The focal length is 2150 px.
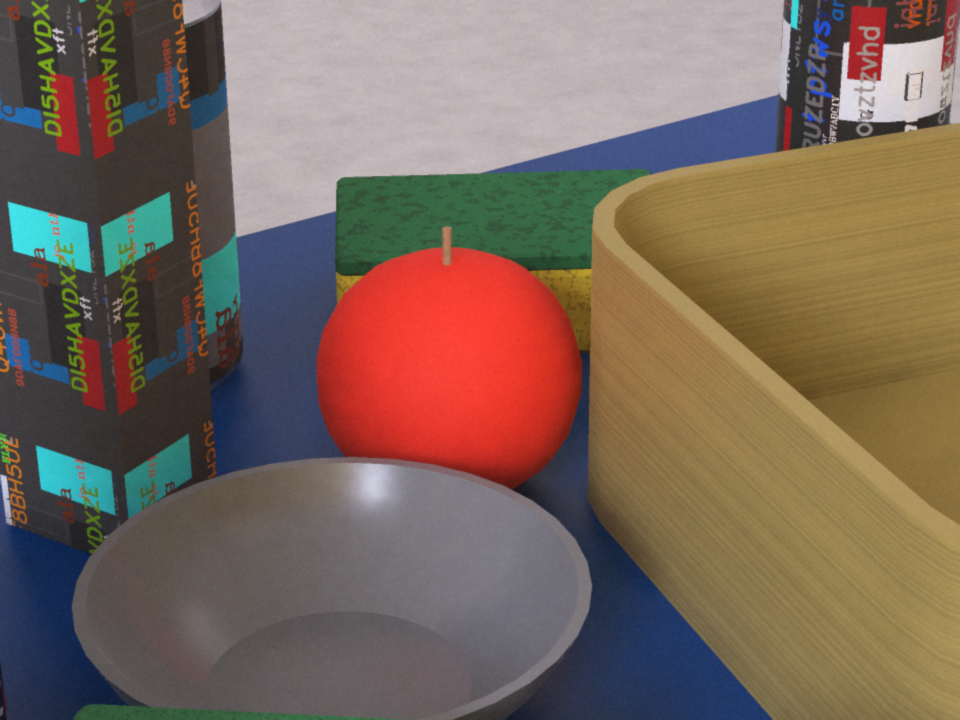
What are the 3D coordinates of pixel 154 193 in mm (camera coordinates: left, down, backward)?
(81, -41, -534)

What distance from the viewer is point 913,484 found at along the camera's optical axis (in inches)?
23.45

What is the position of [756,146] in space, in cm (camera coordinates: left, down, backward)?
(-10.8, -8.3, -83.6)

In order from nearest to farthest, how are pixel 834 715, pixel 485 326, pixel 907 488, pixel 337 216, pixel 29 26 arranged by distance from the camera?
pixel 907 488 → pixel 834 715 → pixel 29 26 → pixel 485 326 → pixel 337 216

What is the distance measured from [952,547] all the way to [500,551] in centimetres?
14.3

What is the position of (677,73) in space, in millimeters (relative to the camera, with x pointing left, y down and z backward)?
(-313, -454, -3400)

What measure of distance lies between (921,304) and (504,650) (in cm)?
19.9

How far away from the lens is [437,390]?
0.55m

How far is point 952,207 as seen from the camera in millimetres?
631

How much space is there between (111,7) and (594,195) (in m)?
0.23

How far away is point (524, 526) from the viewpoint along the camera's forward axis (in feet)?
1.73

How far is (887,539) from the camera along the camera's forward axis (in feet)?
1.44

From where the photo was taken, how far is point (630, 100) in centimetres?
329.0

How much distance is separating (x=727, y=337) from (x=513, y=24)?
318.0 centimetres

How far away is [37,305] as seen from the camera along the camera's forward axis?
21.40 inches

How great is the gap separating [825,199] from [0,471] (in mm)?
242

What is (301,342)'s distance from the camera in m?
0.69

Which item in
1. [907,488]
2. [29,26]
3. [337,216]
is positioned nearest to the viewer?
[907,488]

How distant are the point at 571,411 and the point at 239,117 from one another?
271.3cm

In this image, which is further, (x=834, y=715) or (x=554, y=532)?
(x=554, y=532)

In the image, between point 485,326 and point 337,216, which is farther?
point 337,216

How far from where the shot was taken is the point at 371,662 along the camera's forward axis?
1.704 feet
